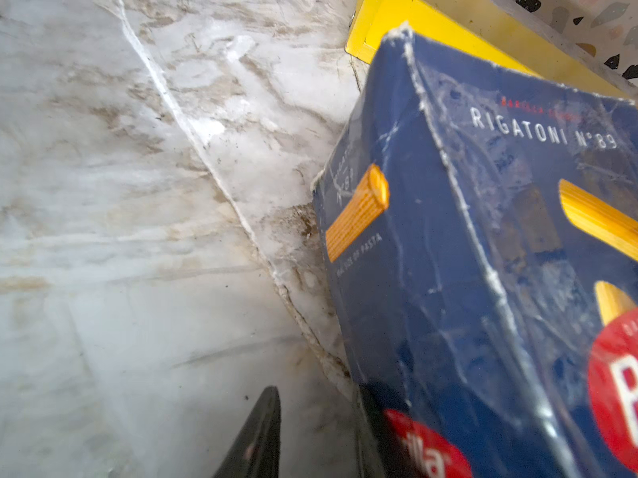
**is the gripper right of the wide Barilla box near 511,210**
no

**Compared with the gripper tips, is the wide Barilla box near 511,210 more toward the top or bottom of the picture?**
top

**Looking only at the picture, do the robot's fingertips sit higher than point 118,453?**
yes

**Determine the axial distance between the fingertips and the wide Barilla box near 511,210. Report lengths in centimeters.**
roughly 0.7 centimeters

